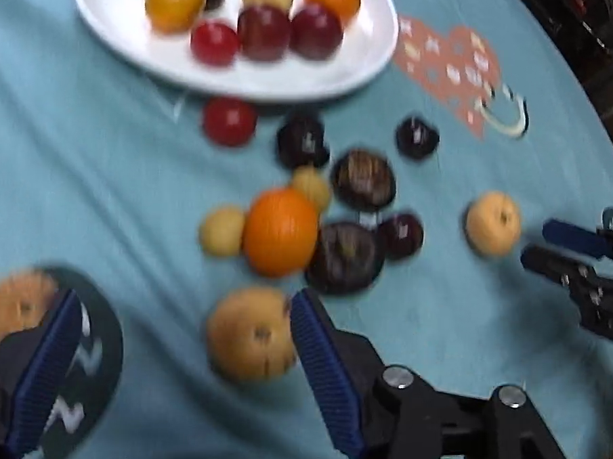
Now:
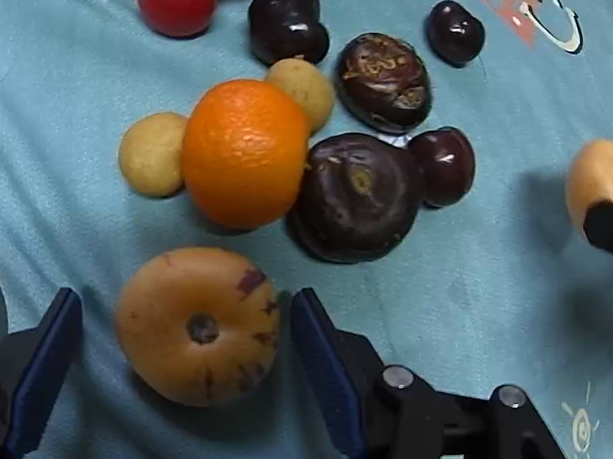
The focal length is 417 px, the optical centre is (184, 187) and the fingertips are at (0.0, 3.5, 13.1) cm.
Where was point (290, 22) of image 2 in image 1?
[306, 148]
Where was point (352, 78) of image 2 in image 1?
[343, 184]
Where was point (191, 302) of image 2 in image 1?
[256, 320]
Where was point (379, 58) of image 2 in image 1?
[362, 169]
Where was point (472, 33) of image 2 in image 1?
[429, 140]
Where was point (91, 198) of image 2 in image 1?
[180, 257]
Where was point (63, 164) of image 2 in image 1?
[160, 236]
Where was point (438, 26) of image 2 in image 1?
[405, 136]
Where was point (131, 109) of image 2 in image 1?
[202, 201]
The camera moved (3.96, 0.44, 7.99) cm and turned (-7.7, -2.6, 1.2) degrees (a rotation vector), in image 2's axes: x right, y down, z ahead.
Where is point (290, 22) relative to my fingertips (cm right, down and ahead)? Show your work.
Match in image 1: (306, 148)
Lens distortion: too large to triangulate
Depth ≈ 14.5 cm
Right of the camera ≈ 4.0 cm
Down from the camera ≈ -6.2 cm
Offset = (right, down, depth) - fingertips = (4.0, -6.2, 14.5) - (0.0, 3.5, 13.1) = (4.0, -9.7, 1.4) cm
Would the fingertips close on that exact spot? no
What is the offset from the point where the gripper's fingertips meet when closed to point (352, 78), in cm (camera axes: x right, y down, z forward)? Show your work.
Match in image 1: (343, 184)
Lens distortion: too large to triangulate
Depth ≈ 14.5 cm
Right of the camera ≈ 6.4 cm
Down from the camera ≈ -4.1 cm
Offset = (right, down, depth) - fingertips = (6.4, -4.1, 14.5) - (0.0, 3.5, 13.1) = (6.4, -7.6, 1.4) cm
Would the fingertips close on that exact spot? no
